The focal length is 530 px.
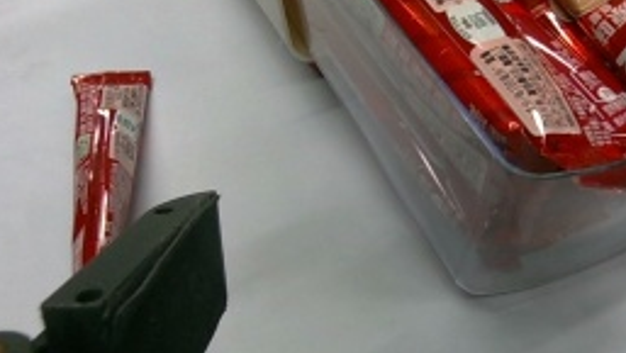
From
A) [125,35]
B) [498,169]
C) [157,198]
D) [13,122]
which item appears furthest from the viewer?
[125,35]

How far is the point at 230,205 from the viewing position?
16.6 centimetres

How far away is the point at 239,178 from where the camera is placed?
0.172 m

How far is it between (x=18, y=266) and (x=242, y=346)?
7.6 cm

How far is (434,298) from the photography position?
13.2 centimetres

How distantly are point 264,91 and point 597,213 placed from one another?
13.8 cm

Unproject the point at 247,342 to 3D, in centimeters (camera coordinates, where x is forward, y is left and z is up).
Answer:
(13.5, 1.6, -4.1)

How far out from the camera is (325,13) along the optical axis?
14.1 centimetres

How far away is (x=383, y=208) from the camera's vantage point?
154mm

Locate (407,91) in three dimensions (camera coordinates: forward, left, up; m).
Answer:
(0.109, -0.020, 0.018)

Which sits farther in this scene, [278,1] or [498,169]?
[278,1]

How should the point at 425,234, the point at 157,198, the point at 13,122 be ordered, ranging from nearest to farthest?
the point at 425,234 < the point at 157,198 < the point at 13,122

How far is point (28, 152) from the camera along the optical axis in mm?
201

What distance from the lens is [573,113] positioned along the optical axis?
10.0cm

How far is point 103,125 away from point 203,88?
4.1cm

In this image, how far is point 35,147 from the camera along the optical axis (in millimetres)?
202

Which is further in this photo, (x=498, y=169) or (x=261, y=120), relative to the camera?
(x=261, y=120)

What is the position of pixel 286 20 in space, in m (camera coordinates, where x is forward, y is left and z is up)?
(0.169, 0.008, 0.049)

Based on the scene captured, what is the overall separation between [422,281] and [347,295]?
2.0cm

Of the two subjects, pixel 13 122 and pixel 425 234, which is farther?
pixel 13 122

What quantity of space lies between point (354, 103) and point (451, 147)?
0.054 metres

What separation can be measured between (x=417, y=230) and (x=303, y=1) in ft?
0.241

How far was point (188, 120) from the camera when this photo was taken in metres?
0.197
